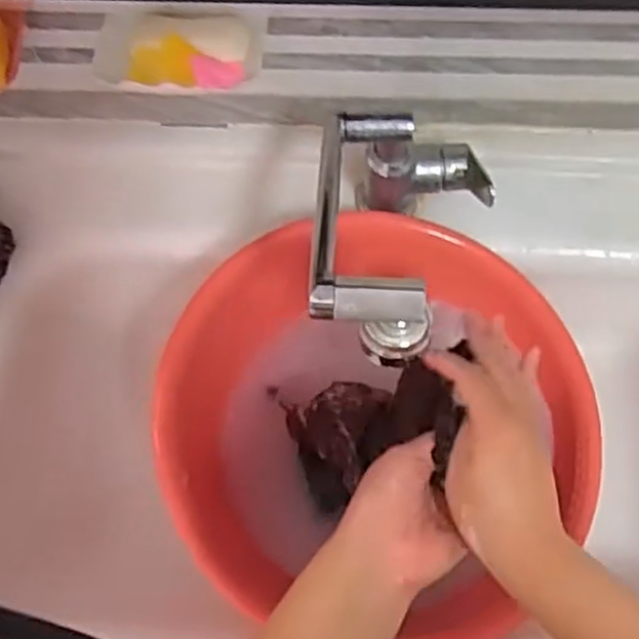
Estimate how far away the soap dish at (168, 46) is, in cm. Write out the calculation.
Opposite edges: (96, 49), (261, 56)
True size ≈ 12.9 cm
Size in the image = √((261 - 96)² + (56 - 49)²) = 165 px
Focal length ≈ 770 px
Distance = focal length × true size / size in the image = 770 × 12.9 / 165 = 60.2 cm
